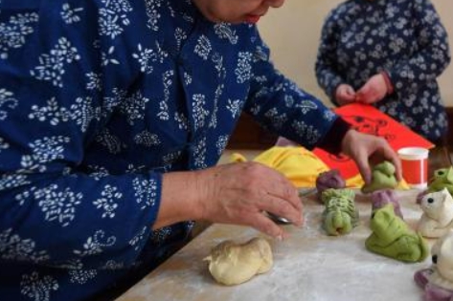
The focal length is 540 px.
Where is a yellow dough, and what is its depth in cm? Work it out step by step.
Pixel: (239, 260)
Edge pixels: (209, 268), (271, 252)
Span in pixels = √((271 - 209)² + (268 - 252)²) = 64 px
Actual span ≈ 7.6 cm
Distance from the camera = focal length · actual span / span in pixels = 540 · 7.6 / 64 = 64.1 cm
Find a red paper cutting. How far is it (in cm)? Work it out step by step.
Pixel: (371, 127)
Edge pixels: (314, 149), (419, 135)
Span in pixels = √((419 - 314)² + (149 - 135)²) = 106 px
Actual span ≈ 24.2 cm
Distance from the camera = focal length · actual span / span in pixels = 540 · 24.2 / 106 = 123.3 cm
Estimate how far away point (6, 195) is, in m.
0.512
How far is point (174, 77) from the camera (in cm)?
64.8
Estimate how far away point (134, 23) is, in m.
0.607
